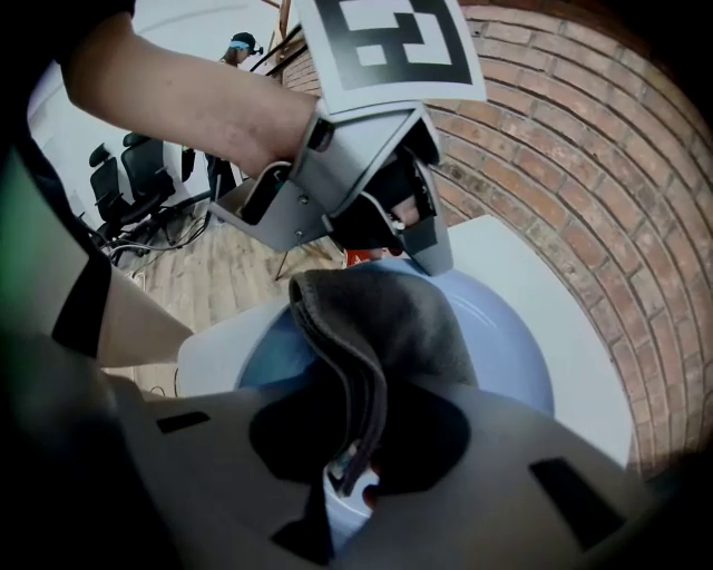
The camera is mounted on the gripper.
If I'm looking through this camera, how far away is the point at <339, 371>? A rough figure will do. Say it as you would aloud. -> eighty-six millimetres
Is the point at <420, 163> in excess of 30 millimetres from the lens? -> yes
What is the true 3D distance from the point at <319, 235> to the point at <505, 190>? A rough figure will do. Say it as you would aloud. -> four hundred sixty millimetres
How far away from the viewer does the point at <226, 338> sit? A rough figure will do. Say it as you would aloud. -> one hundred twenty-one millimetres
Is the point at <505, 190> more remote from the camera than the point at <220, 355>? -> yes
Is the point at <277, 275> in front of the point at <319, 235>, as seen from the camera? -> no
